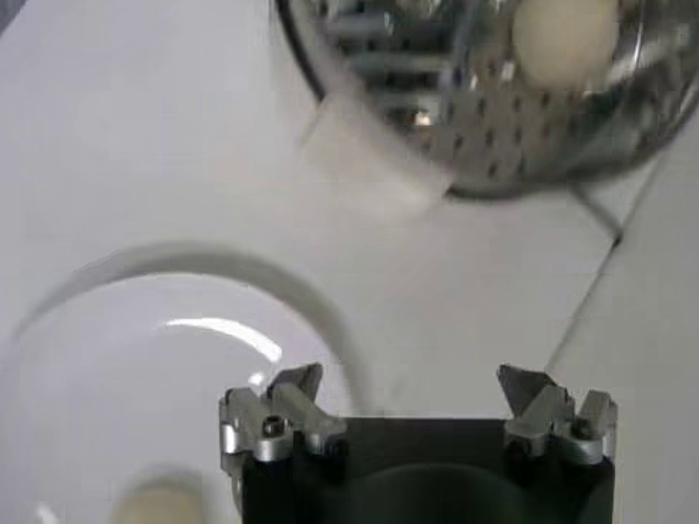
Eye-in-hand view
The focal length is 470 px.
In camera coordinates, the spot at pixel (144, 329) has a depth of 0.42 m.
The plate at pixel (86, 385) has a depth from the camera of 0.42 m.
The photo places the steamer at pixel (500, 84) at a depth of 0.33 m.
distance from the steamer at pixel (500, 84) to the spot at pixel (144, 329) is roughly 0.35 m
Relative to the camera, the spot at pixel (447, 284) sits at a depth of 0.49 m.
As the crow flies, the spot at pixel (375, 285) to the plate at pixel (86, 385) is 0.27 m.
